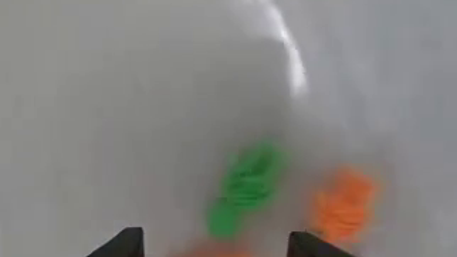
How wide is the small green plastic decoration, so I know how far to open the claw? Give it in cm. A rough figure will do.
Approximately 2 centimetres.
Please, the length of the small green plastic decoration? Give it in cm. A rough figure will do.
Approximately 4 centimetres.
